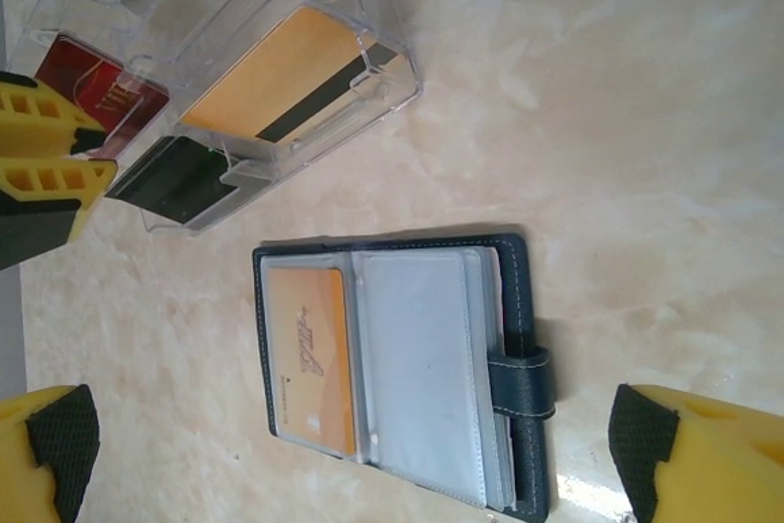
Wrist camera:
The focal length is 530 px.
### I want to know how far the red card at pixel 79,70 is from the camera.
0.254 m

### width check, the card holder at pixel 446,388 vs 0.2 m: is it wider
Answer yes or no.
no

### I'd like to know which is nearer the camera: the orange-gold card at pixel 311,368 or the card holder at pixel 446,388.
the card holder

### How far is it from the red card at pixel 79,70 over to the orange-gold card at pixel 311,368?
0.182 m

